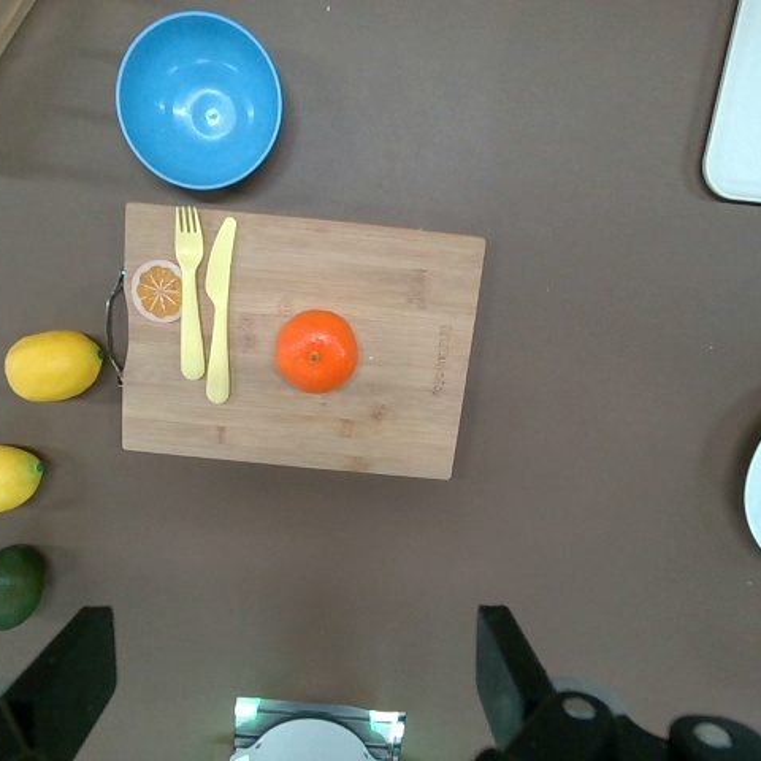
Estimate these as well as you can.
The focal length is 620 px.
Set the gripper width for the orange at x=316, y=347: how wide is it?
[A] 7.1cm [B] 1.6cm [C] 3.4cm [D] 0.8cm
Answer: A
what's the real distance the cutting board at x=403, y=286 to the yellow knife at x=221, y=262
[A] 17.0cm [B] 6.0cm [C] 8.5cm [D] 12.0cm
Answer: A
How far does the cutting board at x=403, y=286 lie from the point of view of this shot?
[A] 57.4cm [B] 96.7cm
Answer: A
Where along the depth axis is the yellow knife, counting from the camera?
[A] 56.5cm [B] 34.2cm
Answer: A
